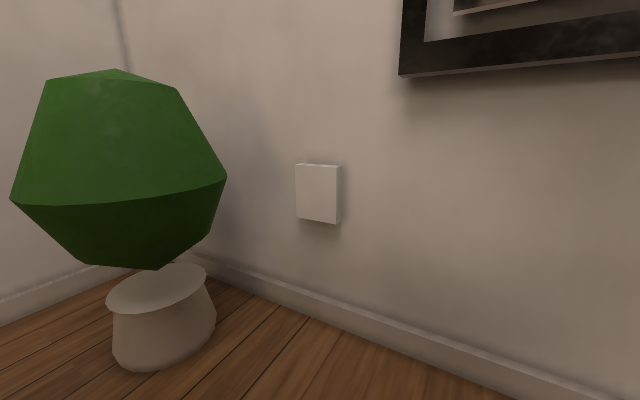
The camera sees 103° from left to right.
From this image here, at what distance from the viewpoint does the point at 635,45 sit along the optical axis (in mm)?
414

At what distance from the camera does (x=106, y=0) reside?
1.114 m

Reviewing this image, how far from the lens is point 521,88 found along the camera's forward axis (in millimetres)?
547

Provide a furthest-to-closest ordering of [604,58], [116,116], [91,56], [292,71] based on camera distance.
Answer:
[91,56]
[292,71]
[116,116]
[604,58]

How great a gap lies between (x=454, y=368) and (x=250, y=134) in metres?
0.994

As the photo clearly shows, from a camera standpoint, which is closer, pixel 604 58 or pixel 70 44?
pixel 604 58

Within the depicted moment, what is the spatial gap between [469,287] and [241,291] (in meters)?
0.887

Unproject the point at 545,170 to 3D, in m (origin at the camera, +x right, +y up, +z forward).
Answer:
(0.491, 0.064, 0.561)

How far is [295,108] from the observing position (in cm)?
82.8

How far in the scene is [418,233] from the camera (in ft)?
2.400

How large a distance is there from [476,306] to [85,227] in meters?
0.975

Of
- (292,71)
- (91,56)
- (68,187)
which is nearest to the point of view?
(68,187)

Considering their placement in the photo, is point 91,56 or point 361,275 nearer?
point 361,275

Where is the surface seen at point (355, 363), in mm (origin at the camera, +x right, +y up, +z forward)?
(109, -500, 788)

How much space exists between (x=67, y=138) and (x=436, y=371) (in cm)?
110.0

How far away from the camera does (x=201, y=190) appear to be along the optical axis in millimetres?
672

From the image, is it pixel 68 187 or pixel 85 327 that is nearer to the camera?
pixel 68 187

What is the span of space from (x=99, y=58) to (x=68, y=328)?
109.7 centimetres

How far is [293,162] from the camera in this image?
88.4 cm

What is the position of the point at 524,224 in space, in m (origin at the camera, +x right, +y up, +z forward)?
(0.479, -0.057, 0.603)

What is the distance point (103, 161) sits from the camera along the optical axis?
0.544m

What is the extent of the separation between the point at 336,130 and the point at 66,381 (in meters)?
1.069

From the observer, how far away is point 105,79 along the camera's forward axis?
22.48 inches
